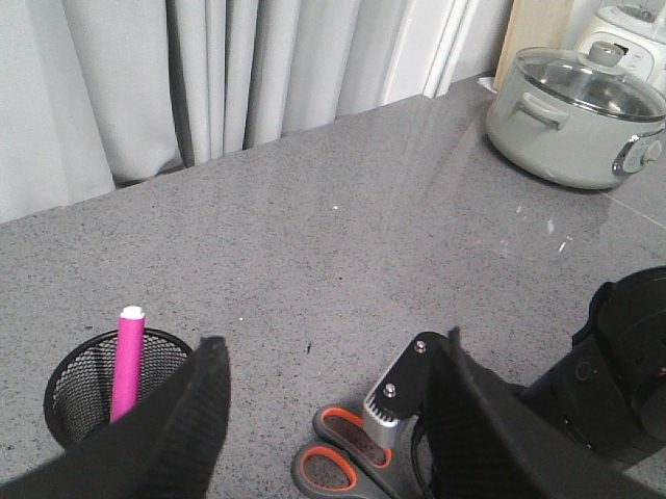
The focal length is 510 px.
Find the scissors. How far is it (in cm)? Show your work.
Location: (368, 467)
Edge pixels: (299, 452), (391, 452)
Size in the image = 391 − 299 = 92 px
Real size ≈ 7.4 cm
Depth = focal length × real size ÷ size in the image = 510 × 7.4 ÷ 92 = 41.0 cm
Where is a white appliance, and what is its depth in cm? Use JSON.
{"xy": [632, 25], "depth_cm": 102.0}
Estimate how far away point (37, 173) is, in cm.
50.6
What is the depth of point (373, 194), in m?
0.69
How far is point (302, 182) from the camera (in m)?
0.68
